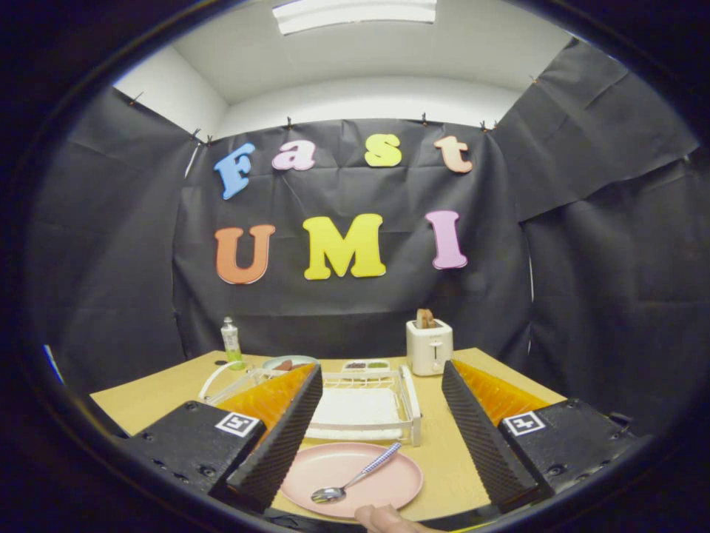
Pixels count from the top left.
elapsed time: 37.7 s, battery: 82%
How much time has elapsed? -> 37.7 s
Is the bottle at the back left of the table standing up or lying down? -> standing upright
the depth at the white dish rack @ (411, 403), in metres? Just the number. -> 0.304
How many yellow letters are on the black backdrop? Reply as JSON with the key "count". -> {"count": 2}
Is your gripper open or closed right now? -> Your gripper is open.
